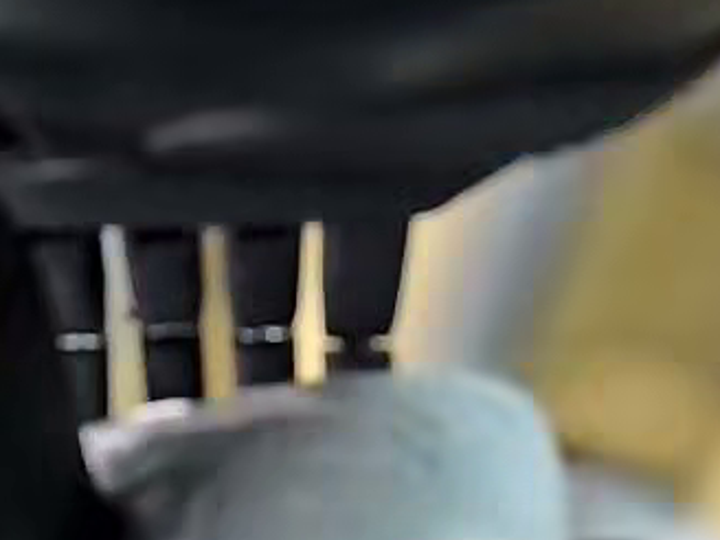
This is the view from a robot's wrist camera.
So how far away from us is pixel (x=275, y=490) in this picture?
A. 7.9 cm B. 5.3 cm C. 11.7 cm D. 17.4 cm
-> A. 7.9 cm
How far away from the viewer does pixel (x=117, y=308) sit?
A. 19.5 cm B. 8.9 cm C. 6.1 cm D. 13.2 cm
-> D. 13.2 cm
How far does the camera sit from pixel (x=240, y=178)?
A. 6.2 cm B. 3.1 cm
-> A. 6.2 cm
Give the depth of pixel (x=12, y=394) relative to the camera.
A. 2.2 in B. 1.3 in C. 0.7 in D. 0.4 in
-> A. 2.2 in
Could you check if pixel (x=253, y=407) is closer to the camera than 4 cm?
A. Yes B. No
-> B. No
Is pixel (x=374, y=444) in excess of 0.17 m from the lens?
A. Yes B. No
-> B. No
